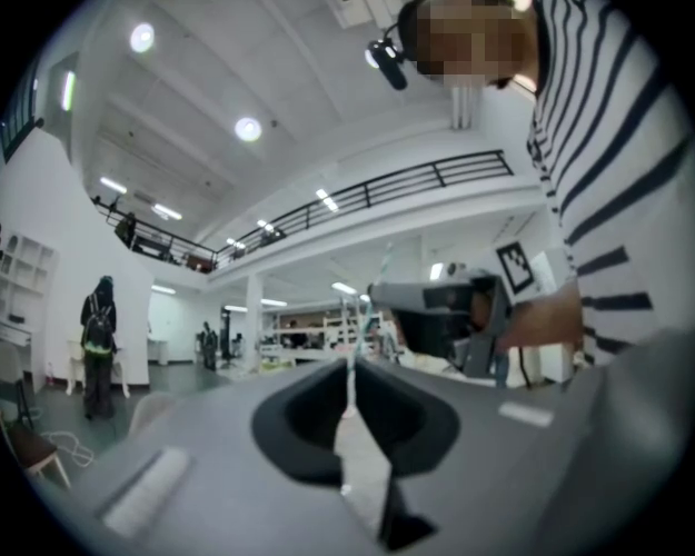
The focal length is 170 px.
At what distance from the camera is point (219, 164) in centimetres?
365.8

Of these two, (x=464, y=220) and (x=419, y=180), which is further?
(x=419, y=180)

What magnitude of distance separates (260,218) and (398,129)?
5701 mm

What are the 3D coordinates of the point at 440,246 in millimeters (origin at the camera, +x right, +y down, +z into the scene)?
(1893, -640, 3119)

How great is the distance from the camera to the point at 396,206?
210.0 cm

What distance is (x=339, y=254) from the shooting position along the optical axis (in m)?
2.599

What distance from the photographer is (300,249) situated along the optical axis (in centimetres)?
268.9

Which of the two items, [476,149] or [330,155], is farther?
[330,155]

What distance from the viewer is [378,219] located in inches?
86.75

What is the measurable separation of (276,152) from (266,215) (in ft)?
8.698

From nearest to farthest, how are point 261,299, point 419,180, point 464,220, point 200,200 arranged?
1. point 464,220
2. point 419,180
3. point 261,299
4. point 200,200

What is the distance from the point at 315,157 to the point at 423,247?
325.9 centimetres

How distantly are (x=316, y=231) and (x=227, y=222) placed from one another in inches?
165.03

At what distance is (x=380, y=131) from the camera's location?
295.1 centimetres

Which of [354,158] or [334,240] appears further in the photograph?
[354,158]

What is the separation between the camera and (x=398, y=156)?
9.455 feet

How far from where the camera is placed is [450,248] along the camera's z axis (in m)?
3.252

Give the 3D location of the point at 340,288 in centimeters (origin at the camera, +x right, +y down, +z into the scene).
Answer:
(-18.3, 29.2, 458.6)

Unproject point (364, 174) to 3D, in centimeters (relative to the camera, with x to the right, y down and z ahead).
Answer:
(34.7, -215.9, 313.9)

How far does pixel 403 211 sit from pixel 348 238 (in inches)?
33.04

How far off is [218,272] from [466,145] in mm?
6229

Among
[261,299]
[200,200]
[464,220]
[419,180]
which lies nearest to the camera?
[464,220]

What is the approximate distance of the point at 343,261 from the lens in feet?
11.717
